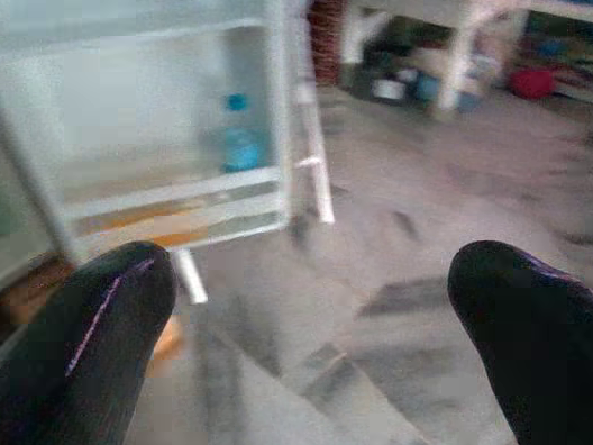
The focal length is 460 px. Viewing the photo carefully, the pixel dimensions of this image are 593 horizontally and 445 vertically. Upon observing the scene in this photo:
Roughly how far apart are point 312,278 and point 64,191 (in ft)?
1.914

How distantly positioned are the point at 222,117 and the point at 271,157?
0.097m

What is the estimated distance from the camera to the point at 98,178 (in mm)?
733

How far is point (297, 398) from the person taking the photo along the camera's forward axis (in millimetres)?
872

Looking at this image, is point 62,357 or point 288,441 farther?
point 288,441

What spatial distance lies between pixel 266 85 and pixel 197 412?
61.0 cm

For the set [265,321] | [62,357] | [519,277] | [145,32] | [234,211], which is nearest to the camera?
[62,357]

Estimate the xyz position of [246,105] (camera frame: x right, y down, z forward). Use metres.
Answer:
(-0.075, -0.173, 0.680)

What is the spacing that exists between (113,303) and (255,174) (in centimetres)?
65.4

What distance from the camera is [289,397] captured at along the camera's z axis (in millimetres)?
874

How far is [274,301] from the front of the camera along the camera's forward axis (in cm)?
103.7

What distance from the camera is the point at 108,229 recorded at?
69.7 centimetres

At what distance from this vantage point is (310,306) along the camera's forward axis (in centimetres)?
102.6

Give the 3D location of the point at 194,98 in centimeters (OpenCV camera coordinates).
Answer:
(-15.5, -18.7, 69.3)

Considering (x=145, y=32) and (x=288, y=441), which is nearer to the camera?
(x=145, y=32)

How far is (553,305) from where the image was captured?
0.240 feet

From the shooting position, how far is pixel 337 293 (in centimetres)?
105.0

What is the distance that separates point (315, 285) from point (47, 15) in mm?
739

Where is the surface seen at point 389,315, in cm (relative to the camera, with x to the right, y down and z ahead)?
(20.2, 20.4, 100.4)

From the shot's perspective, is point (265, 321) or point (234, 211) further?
point (265, 321)

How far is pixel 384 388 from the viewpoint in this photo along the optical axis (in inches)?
34.87

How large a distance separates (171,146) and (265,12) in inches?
10.65

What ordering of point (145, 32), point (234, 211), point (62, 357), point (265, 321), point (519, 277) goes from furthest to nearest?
1. point (265, 321)
2. point (234, 211)
3. point (145, 32)
4. point (519, 277)
5. point (62, 357)
